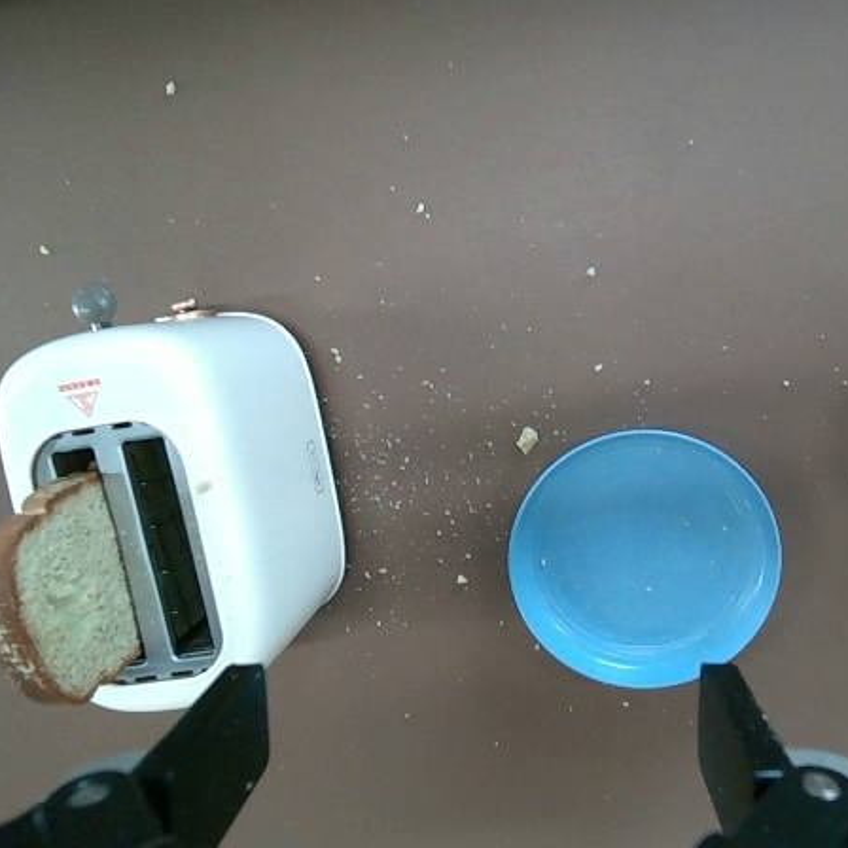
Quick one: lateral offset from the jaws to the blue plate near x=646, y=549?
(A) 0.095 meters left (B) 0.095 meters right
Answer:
B
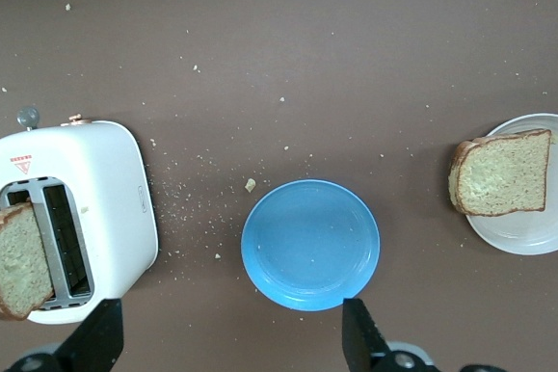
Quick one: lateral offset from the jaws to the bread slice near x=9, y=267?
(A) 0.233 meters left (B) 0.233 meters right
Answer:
A
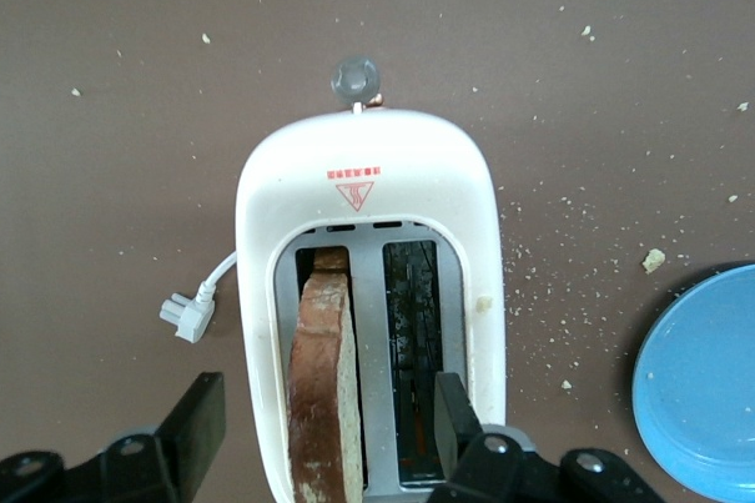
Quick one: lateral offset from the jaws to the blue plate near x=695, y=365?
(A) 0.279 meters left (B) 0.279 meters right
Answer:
B
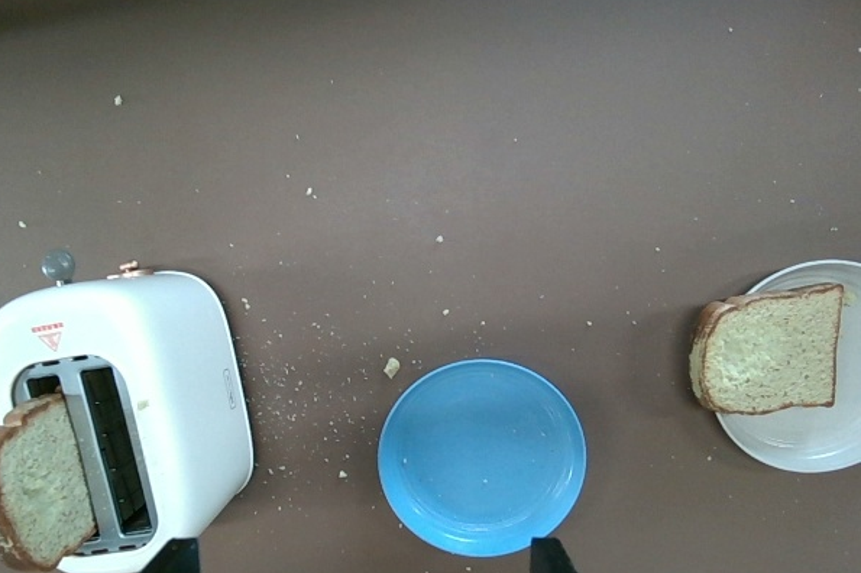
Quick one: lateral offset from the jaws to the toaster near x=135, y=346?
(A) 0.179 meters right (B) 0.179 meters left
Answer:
B
